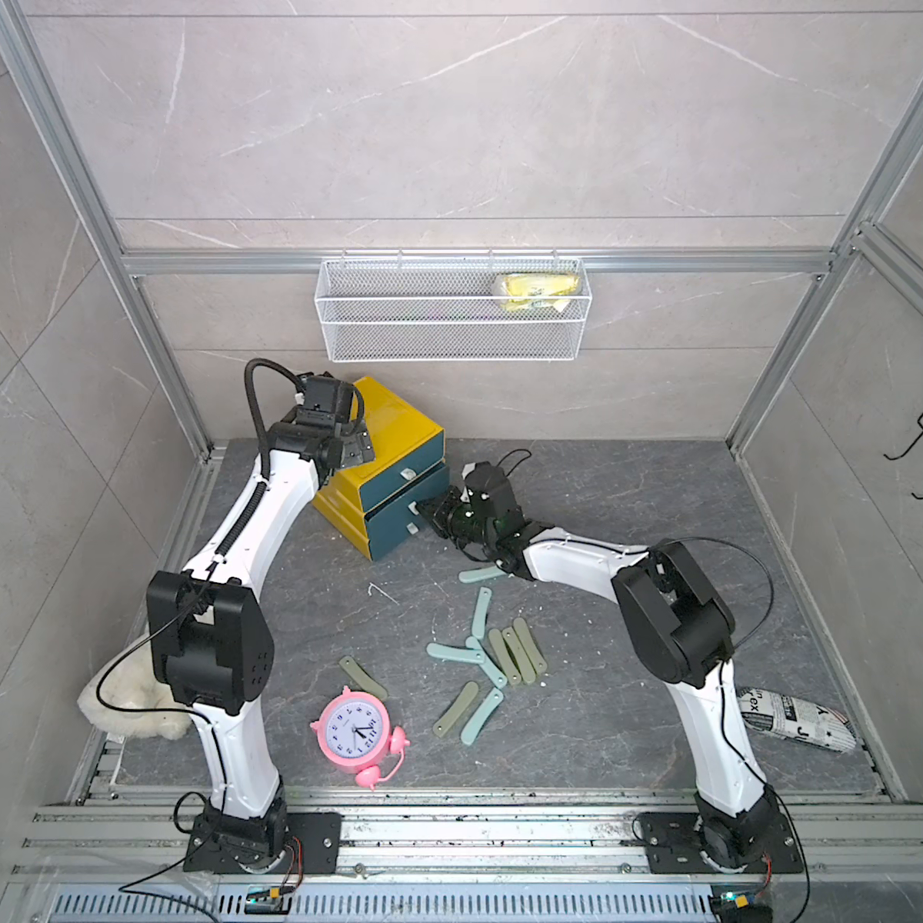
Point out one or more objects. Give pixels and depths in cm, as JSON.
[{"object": "mint knife vertical", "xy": [480, 617], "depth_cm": 96.3}, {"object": "yellow sponge in basket", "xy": [522, 291], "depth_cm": 86.5}, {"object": "white wire mesh basket", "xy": [493, 309], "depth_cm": 91.2}, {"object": "pink alarm clock", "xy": [355, 730], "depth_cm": 82.2}, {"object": "mint knife", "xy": [471, 731], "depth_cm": 84.4}, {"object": "mint knife diagonal", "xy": [493, 674], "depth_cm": 89.7}]
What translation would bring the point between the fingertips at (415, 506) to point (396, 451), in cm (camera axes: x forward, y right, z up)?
-7.2, -2.8, 9.2
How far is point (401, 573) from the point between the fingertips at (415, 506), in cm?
13.3
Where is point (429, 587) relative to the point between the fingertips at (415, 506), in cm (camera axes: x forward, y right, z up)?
2.5, 2.4, -14.6
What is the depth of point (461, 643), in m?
0.933
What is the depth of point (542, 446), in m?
1.232
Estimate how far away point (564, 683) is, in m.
0.897
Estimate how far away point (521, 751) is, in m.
0.832
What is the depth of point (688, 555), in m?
0.604
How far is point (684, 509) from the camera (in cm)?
112.3
